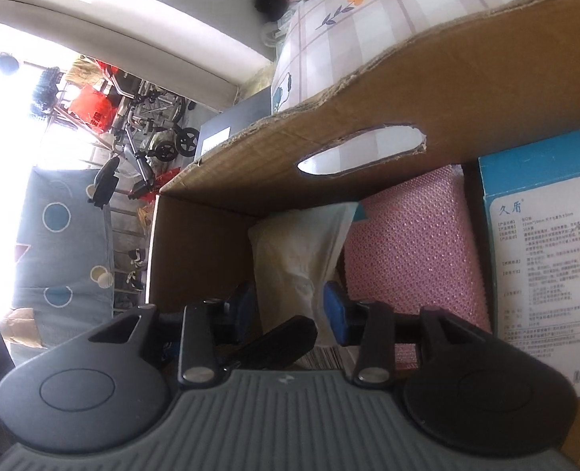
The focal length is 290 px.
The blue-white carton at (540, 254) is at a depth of 0.12 metres.
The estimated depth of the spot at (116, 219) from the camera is 2.25 metres.
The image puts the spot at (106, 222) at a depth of 2.14 metres.
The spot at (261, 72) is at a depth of 1.34 metres.
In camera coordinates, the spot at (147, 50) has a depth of 1.16 metres.
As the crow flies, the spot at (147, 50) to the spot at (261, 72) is 0.61 metres.
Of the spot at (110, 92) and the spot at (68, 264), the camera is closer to the spot at (110, 92).
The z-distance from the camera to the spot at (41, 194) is 1.75 metres.
